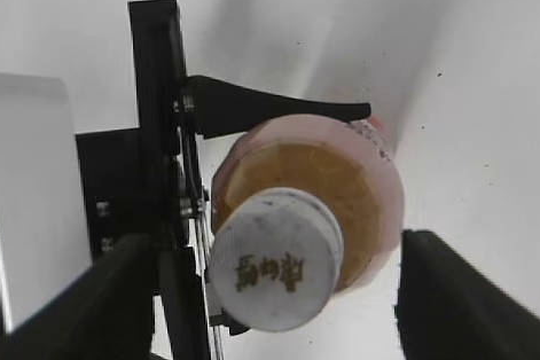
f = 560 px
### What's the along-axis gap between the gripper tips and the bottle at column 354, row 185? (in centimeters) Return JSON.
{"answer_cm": 1.9}

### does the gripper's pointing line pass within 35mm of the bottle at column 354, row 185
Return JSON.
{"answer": true}

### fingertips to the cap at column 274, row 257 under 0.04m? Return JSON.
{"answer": true}

